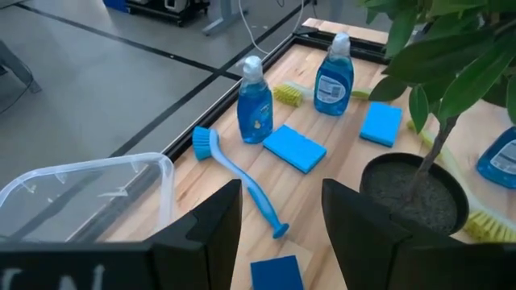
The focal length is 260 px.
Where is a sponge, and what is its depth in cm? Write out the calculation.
Location: (382, 122)
Edge pixels: (365, 117), (398, 128)
Span in pixels = √((398 - 365)² + (128 - 117)²) = 35 px
Physical span ≈ 6.4 cm
Distance = focal length × physical span / span in pixels = 260 × 6.4 / 35 = 47.5 cm
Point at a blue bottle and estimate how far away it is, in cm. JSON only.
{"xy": [497, 161], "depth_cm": 41.1}
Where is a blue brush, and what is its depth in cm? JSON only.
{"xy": [205, 139], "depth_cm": 48.3}
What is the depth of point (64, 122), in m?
1.879
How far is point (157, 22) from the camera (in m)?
2.991
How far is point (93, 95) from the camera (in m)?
2.089
